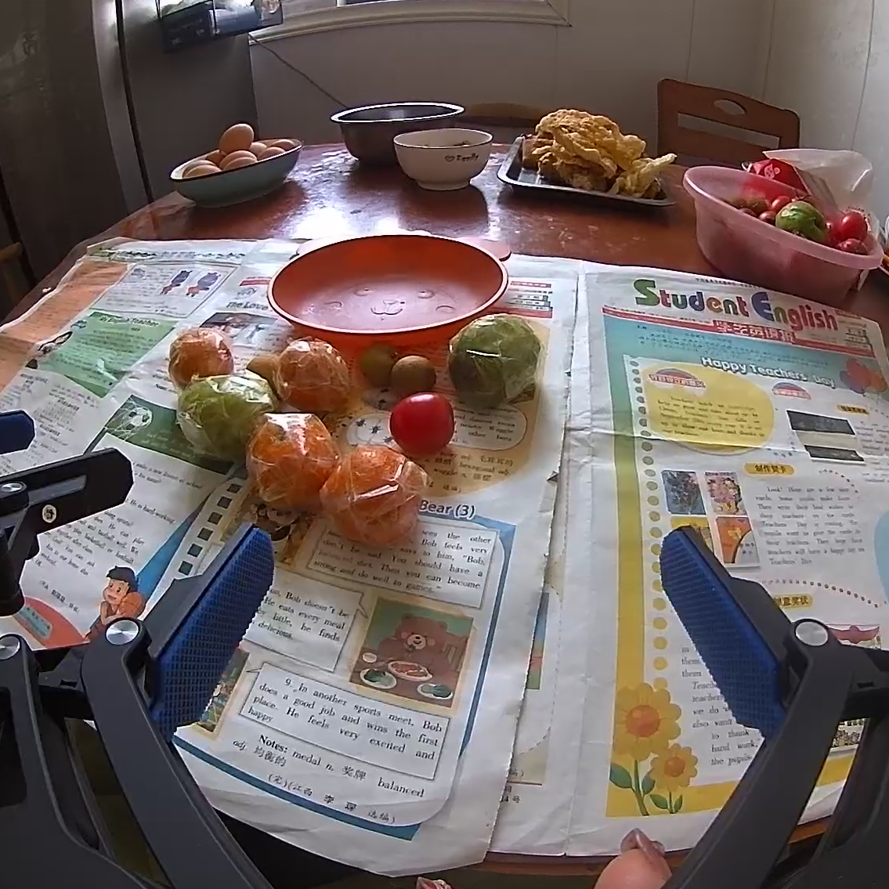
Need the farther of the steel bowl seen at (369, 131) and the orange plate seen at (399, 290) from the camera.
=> steel bowl
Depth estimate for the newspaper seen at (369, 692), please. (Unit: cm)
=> 14.4
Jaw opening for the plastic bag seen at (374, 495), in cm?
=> 3.7
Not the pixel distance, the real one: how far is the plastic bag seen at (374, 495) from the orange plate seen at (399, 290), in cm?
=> 20.1
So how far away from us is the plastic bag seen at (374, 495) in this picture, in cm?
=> 17.0
